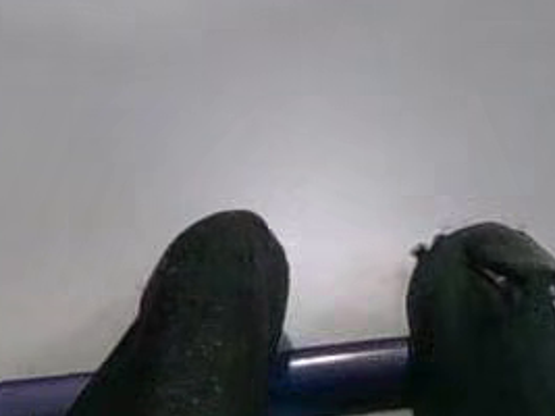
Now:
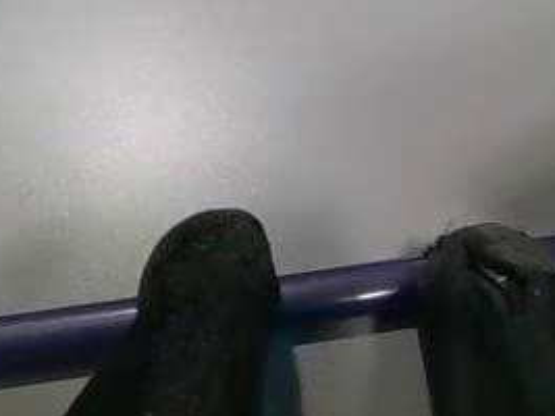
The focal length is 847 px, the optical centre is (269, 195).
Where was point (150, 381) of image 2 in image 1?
on the gripper
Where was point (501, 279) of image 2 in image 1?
on the gripper
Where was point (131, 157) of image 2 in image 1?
hidden
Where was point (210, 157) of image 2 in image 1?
out of view
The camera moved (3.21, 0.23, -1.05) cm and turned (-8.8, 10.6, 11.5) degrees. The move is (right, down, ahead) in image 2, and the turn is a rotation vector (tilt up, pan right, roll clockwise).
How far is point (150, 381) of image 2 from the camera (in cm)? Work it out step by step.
Same point in image 1: it moves with the camera, so can't triangulate
Depth ≈ 6.8 cm
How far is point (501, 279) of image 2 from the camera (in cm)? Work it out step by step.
Same point in image 1: it moves with the camera, so can't triangulate
Depth ≈ 8.1 cm
